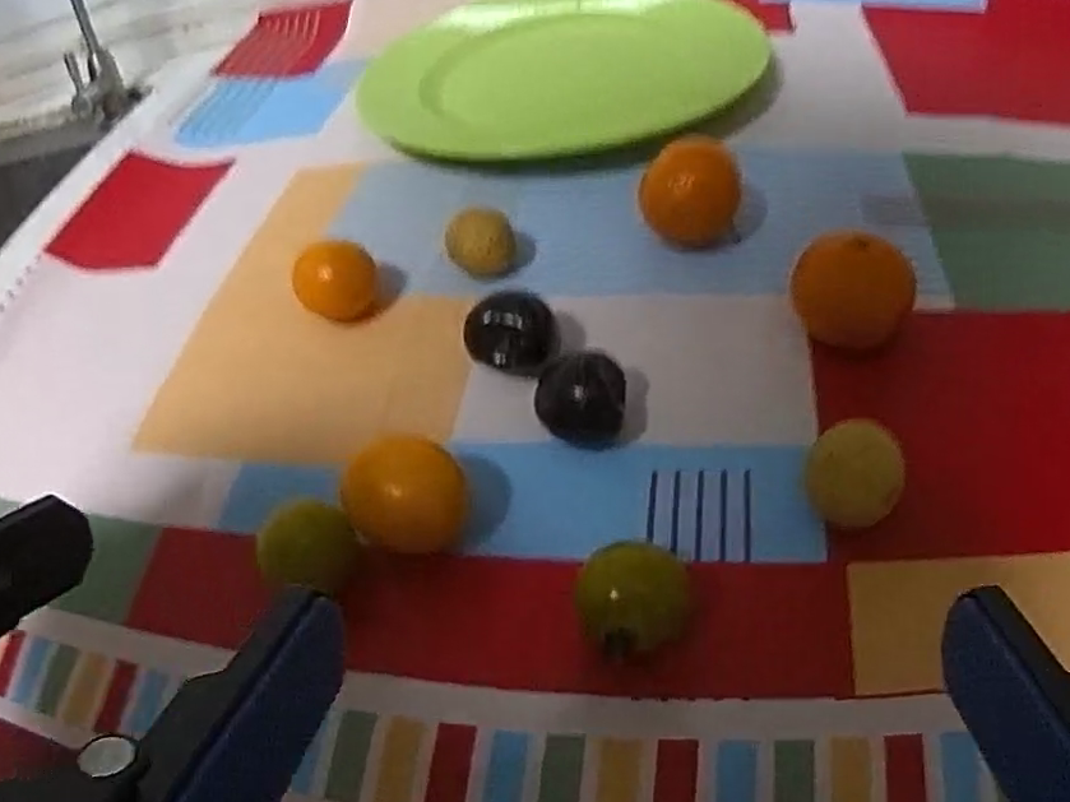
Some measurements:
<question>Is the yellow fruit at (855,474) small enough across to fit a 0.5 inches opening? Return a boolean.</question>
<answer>false</answer>
